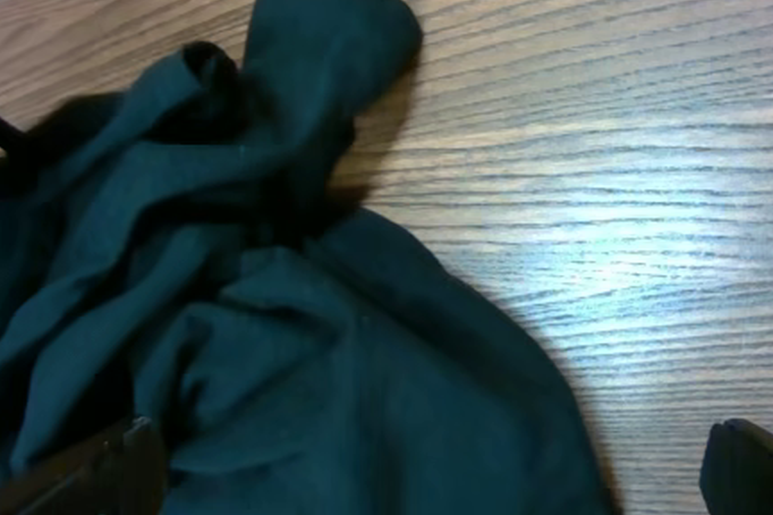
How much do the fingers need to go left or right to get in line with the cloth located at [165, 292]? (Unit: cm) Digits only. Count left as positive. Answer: 11.4
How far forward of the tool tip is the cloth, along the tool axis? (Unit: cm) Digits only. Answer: 13.9
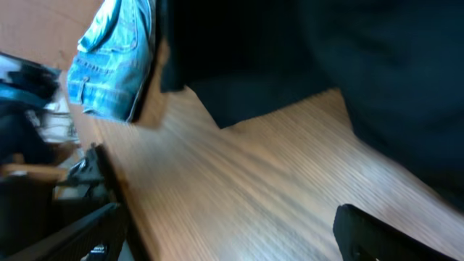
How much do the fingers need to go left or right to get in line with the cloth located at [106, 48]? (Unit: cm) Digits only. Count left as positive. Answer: 22.5
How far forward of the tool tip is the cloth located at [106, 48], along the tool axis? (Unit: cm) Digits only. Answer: 37.1
